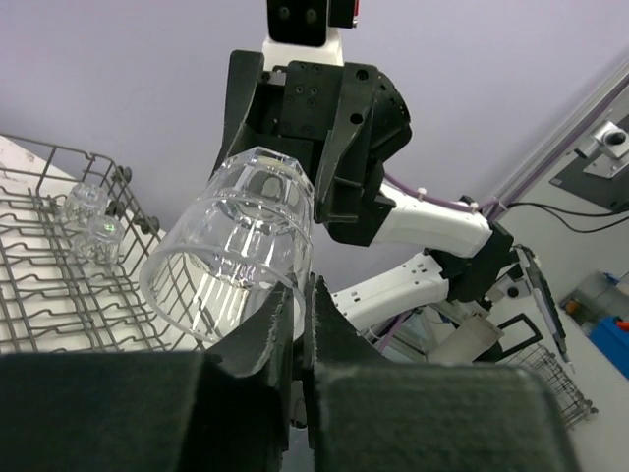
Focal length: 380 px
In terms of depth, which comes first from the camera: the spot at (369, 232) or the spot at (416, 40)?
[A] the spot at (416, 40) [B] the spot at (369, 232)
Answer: B
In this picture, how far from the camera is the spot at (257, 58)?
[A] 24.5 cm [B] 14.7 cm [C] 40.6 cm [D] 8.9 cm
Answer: A
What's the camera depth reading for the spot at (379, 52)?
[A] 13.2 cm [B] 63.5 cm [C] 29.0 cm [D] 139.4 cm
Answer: B
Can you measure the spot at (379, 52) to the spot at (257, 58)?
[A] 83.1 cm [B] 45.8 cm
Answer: B
